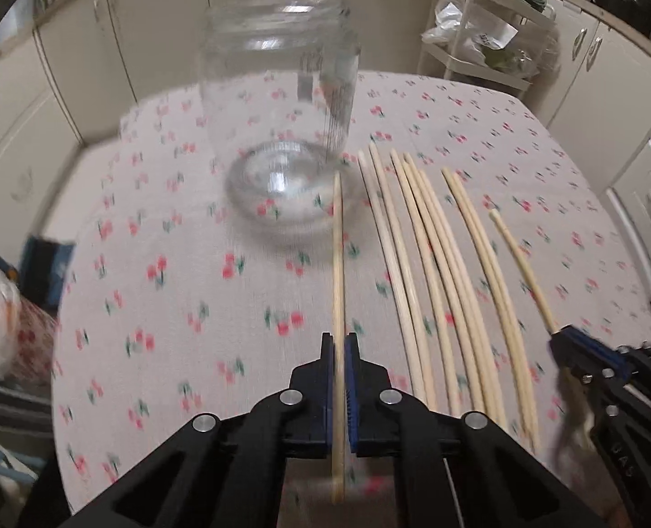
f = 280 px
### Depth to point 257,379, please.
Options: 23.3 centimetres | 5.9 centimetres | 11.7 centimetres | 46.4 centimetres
11.7 centimetres

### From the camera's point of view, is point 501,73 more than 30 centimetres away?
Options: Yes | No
Yes

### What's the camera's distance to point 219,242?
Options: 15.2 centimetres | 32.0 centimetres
15.2 centimetres

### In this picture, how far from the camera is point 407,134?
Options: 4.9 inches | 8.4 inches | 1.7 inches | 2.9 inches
8.4 inches

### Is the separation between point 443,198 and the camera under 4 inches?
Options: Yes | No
No

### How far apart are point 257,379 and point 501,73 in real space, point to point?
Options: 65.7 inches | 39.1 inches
39.1 inches

